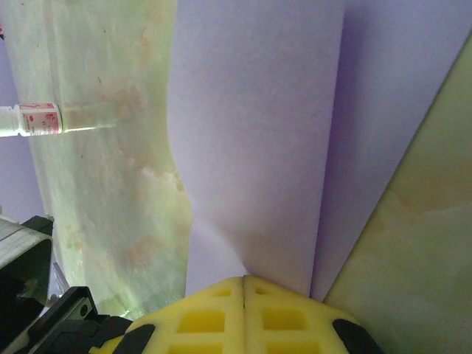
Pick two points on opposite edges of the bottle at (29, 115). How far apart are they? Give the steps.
Actual size ≈ 2.7 cm
Endpoints: (29, 105), (31, 135)
Size in the image = √((31 − 29)² + (135 − 105)²) = 30 px
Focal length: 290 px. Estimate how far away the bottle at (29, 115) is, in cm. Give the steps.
Depth = focal length × actual size / size in the image = 290 × 2.7 / 30 = 26.1 cm
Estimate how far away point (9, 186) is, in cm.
58.1
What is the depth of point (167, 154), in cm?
12.3
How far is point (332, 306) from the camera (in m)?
0.07
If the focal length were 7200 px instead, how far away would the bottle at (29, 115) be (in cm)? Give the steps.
Depth = focal length × actual size / size in the image = 7200 × 2.7 / 30 = 648.0 cm
